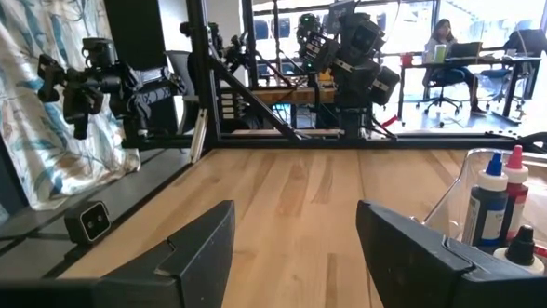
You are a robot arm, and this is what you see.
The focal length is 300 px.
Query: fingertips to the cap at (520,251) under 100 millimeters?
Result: No
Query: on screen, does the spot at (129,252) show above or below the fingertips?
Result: Below
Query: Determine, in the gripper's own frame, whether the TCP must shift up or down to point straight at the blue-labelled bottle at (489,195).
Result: Down
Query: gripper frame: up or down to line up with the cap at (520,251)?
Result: Down
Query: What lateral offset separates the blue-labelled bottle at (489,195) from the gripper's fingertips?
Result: 223 millimeters right
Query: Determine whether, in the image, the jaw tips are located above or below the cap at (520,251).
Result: Above
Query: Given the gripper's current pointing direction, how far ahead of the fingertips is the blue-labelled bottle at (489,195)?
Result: 199 millimeters
